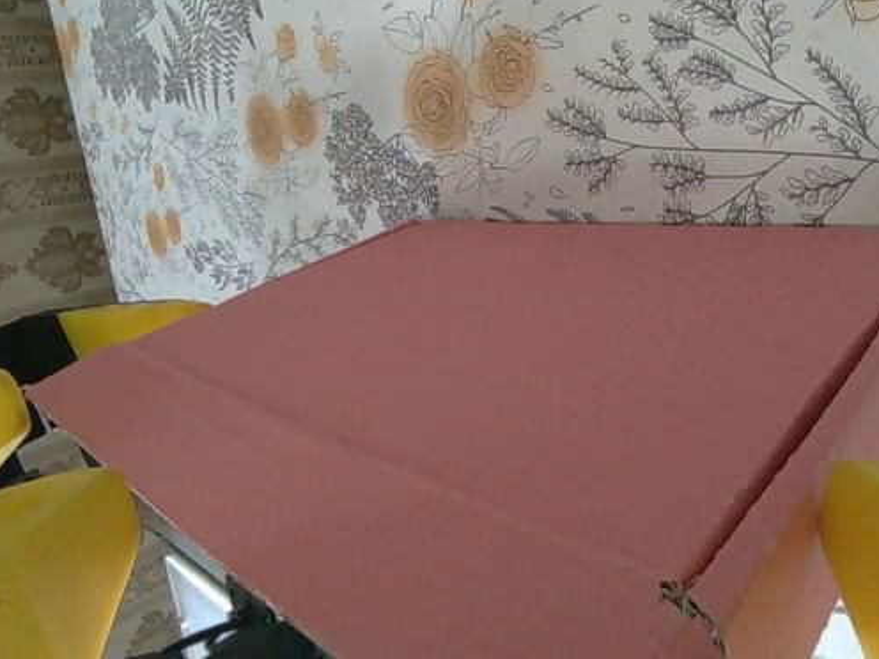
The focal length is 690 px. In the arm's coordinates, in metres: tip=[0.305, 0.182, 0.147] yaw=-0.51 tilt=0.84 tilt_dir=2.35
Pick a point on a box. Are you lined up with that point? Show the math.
Box: at (553, 376)
Where the gripper would land if lowered straight down: (606, 421)
Offset right in the image ≈ -0.022 m
Offset up in the image ≈ -0.003 m
Image right, in the arm's axes = (cos(yaw), sin(yaw)) = (cos(-0.51), sin(-0.51)) = (0.873, -0.488)
Image up, in the arm's axes = (-sin(yaw), cos(yaw)) = (0.488, 0.873)
Move = offset right × image right + offset up × image up = -0.022 × (0.873, -0.488) + (-0.003) × (0.488, 0.873) = (-0.021, 0.008) m
Goal = tip + move = (0.305, 0.182) + (-0.021, 0.008) = (0.284, 0.190) m
Distance to move = √((-0.021)² + 0.008²) = 0.022 m
Lined up (within 0.02 m)? 0.022 ≥ 0.02, so no
